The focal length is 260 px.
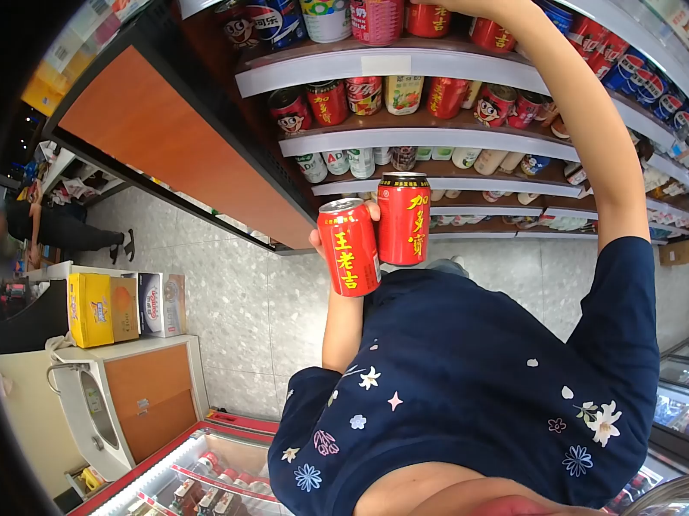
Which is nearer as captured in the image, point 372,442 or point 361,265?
point 372,442

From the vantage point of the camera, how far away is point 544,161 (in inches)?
22.27

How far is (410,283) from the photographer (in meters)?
0.45

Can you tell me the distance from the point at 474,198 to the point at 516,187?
0.20 meters

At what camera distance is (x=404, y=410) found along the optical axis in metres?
0.20

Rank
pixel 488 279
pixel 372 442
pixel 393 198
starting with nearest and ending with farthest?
1. pixel 372 442
2. pixel 393 198
3. pixel 488 279

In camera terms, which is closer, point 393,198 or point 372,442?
point 372,442

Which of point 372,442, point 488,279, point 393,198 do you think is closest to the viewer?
point 372,442

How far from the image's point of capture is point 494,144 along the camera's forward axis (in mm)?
550

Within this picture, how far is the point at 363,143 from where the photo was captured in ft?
1.84

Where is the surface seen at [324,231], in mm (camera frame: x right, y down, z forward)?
(-23, -30, 303)

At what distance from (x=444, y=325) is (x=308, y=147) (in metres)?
0.47

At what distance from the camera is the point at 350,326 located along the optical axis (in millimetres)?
404

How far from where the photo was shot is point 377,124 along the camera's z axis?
499mm

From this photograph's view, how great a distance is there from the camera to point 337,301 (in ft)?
1.34

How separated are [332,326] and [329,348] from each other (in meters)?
0.04

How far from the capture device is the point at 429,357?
0.23 meters

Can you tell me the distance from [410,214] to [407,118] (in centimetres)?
29.7

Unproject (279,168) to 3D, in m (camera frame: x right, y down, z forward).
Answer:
(-0.138, -0.187, 0.518)

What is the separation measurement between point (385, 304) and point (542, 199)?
3.074 feet

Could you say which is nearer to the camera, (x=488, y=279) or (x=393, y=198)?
(x=393, y=198)

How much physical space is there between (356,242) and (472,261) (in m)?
1.31

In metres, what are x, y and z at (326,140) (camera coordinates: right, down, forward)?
(-0.046, -0.259, 0.545)
